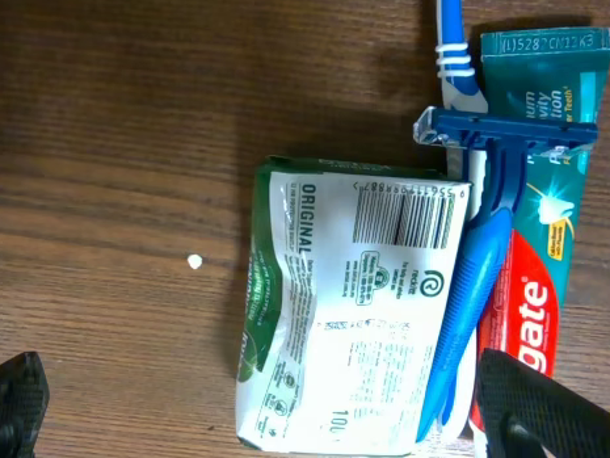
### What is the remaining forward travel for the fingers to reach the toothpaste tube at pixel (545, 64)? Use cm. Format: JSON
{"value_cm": 5.4}

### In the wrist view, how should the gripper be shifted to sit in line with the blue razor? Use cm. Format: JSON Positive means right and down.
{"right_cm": 6.7, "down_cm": -4.5}

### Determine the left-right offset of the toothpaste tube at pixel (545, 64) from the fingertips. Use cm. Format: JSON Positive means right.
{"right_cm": 8.2}

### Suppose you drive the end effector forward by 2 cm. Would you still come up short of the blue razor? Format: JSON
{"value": true}

